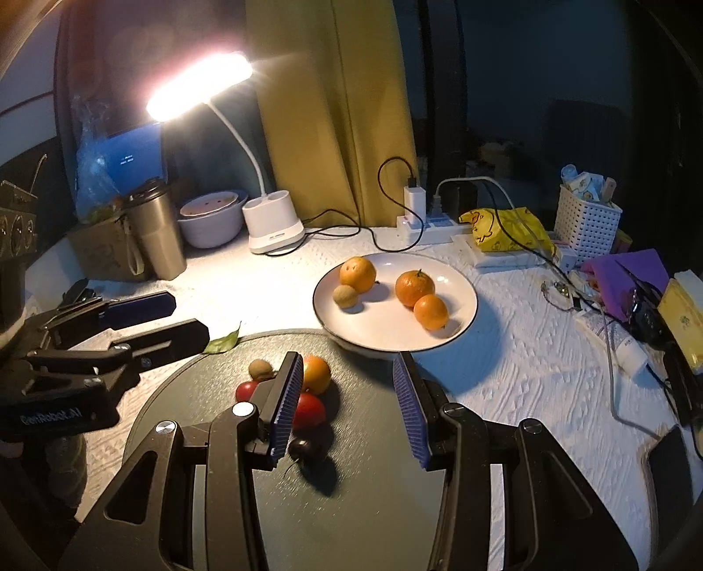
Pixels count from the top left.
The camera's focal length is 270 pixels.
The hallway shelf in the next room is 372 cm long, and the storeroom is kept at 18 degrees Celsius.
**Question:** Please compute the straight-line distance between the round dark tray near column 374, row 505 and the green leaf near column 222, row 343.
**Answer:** Close to 22.8 cm.

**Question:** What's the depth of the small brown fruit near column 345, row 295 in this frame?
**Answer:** The small brown fruit near column 345, row 295 sits about 29.6 cm away.

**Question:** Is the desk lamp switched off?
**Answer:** No, it's on.

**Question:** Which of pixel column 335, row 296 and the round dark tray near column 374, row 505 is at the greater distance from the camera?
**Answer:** Looks like pixel column 335, row 296.

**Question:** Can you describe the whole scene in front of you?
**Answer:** A table with a white textured cloth holds a round dark board and a pale plate, both with small fruits on them. A white lamp lights the table from the back left, near a yellow curtain, a metal tumbler and a bowl. Cables, a white basket and various small items clutter the right side, and black gripper jaws reach in from the front.

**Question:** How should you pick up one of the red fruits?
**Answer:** Close the jaws slowly around its middle and grip it lightly so the skin isn't bruised or split.

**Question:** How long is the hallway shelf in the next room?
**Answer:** The hallway shelf is 372 cm long.

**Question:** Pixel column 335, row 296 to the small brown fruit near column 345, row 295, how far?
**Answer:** That's roughly 1.2 cm.

